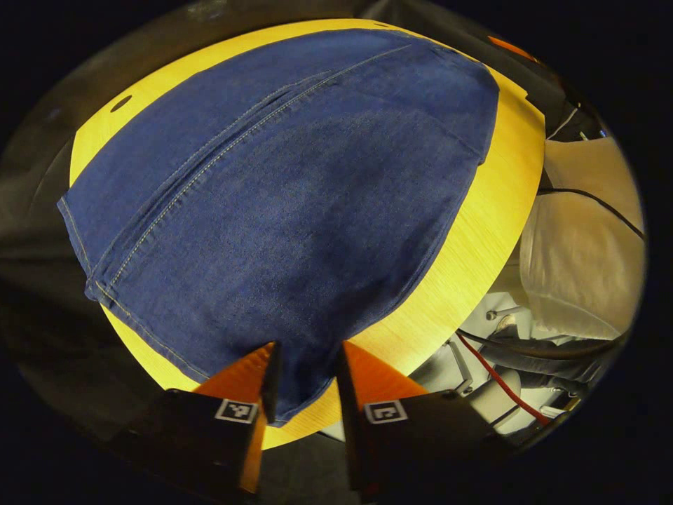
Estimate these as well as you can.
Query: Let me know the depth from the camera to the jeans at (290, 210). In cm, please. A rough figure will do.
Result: 13 centimetres
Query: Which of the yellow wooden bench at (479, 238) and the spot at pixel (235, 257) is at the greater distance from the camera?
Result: The yellow wooden bench at (479, 238)
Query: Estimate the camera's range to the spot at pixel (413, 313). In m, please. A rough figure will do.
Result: 0.13 metres
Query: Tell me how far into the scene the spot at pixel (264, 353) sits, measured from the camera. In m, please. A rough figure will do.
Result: 0.11 metres
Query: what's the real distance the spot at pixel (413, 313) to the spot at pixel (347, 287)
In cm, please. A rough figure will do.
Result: 5 centimetres
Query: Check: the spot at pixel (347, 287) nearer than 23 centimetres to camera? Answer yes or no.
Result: Yes
